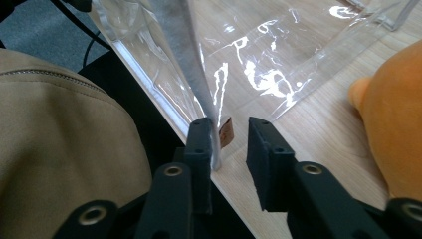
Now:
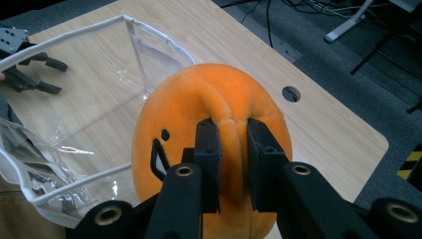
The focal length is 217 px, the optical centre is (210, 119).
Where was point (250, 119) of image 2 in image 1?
moved
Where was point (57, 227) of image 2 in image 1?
[140, 155]
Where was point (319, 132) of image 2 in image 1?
out of view
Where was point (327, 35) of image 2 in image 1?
out of view
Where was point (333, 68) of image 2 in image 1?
out of view
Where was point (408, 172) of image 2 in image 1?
out of view
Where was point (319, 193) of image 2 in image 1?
on the gripper
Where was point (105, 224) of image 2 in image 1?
on the gripper
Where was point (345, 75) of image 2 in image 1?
out of view
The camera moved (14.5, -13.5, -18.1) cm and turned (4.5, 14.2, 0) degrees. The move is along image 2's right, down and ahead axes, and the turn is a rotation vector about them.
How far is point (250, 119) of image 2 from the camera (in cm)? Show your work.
Same point in image 1: it moved, so can't triangulate
Depth ~ 10.4 cm
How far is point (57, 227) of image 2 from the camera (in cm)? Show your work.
Same point in image 1: (140, 155)
Lens distortion: small
With the camera's turn undone = (140, 155) rotated by (-4.5, -14.2, 0) degrees = (72, 179)
Parallax in y = 179 - 227 = -48 px
Pixels from centre = 179 - 119 = 60 px
Depth = (focal length * move down - pixels from centre * move ahead) / parallax = (217 * (-13.5) - 60 * (-18.1)) / (-48) = (-2929.5 - (-1086)) / (-48) = -1843.5 / (-48) = 38.4 cm
